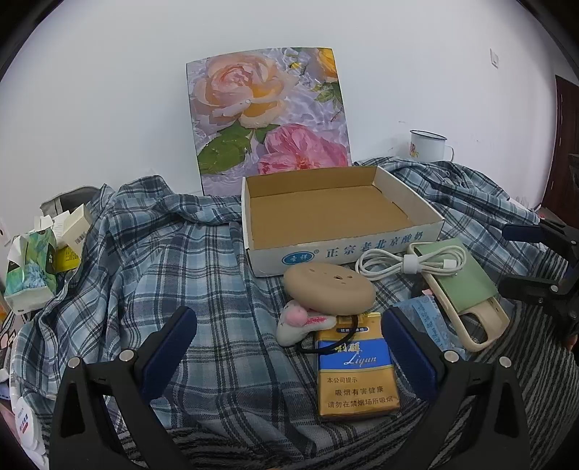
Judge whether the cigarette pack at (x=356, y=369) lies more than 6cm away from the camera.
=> yes
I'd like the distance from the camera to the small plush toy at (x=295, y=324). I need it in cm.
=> Maybe 15.9cm.
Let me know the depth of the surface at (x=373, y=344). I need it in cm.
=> Looks like 14.6cm.
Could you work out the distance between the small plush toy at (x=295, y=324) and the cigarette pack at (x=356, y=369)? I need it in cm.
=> About 5.7cm, straight-line.
